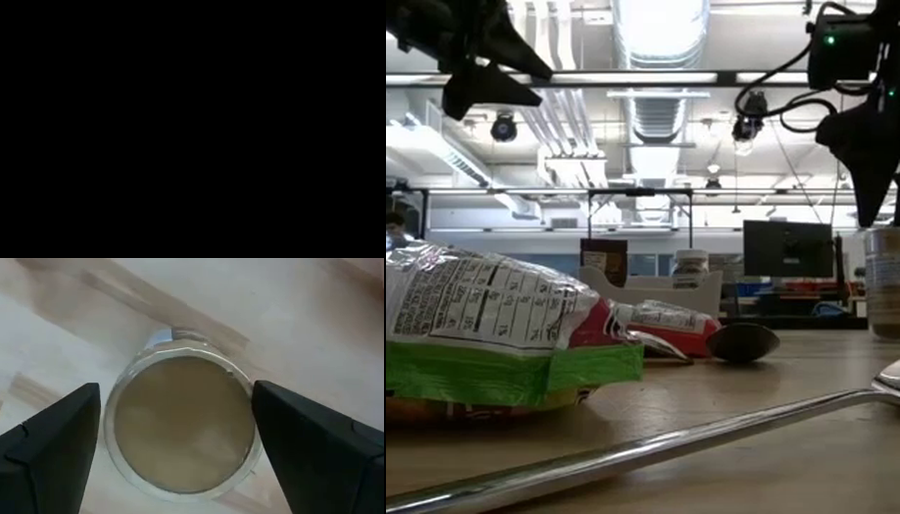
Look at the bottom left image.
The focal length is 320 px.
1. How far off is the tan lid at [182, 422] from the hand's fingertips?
approximately 0.011 metres
